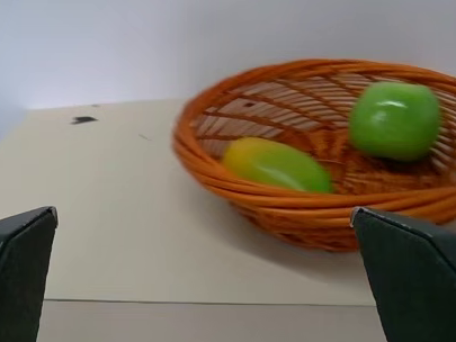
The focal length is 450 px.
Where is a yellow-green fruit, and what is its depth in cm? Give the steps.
Location: (278, 165)
Endpoints: (224, 151), (330, 178)
Size in pixels = √((330 - 224)² + (178 - 151)²) = 109 px
Real size ≈ 8.7 cm
Depth = focal length × real size / size in pixels = 450 × 8.7 / 109 = 35.9 cm
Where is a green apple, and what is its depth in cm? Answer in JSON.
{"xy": [395, 117], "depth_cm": 36.3}
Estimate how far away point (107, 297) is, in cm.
33.3
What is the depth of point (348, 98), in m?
0.461
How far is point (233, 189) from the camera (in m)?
0.306
